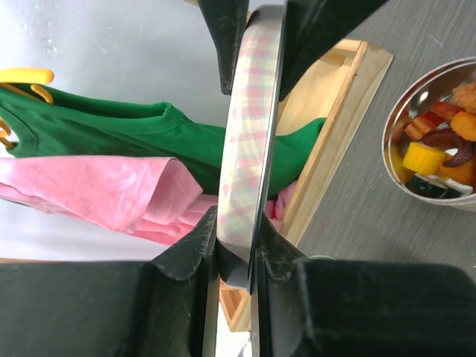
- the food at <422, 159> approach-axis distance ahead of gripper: 13.3 centimeters
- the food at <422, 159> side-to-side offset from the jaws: right by 19.9 centimeters
